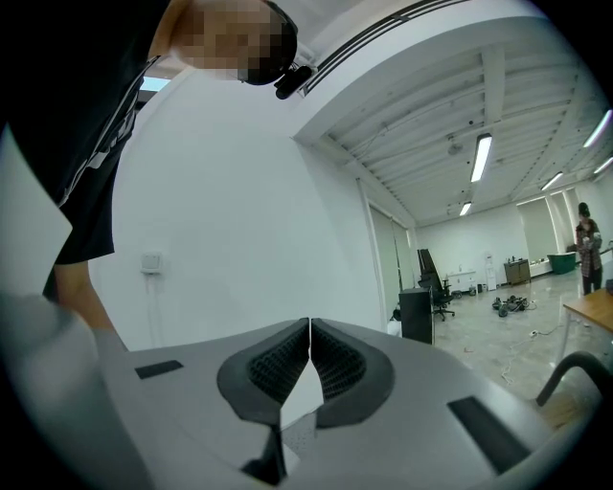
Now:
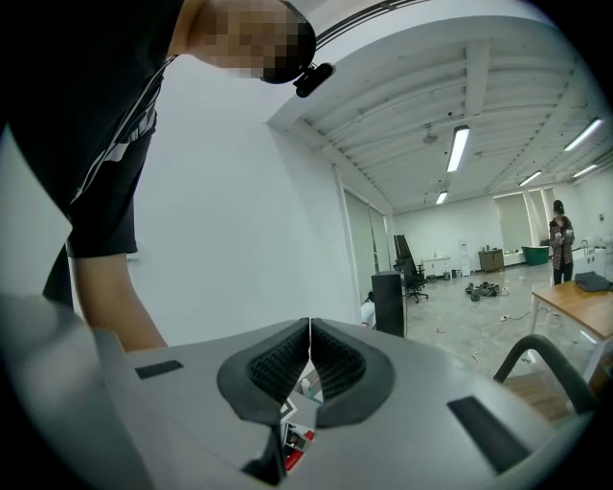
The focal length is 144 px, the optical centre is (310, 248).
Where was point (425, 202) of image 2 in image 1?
[448, 214]
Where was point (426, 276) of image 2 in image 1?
[452, 291]
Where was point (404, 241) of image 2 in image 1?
[428, 255]
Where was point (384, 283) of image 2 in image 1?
[411, 301]
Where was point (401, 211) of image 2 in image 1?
[424, 225]
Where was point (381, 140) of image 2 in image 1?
[405, 152]
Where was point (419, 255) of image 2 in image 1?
[443, 269]
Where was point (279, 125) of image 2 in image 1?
[305, 140]
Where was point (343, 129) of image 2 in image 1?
[367, 143]
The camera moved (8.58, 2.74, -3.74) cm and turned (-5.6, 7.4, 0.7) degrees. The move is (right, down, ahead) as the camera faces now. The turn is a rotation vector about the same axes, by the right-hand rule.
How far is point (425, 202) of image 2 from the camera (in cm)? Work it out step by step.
Match in image 1: (448, 214)
Lens distortion: too large to triangulate
Depth by eye ≈ 366.4 cm
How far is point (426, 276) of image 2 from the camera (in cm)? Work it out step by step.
Match in image 1: (452, 291)
Lens distortion: too large to triangulate
Depth by eye ≈ 399.0 cm
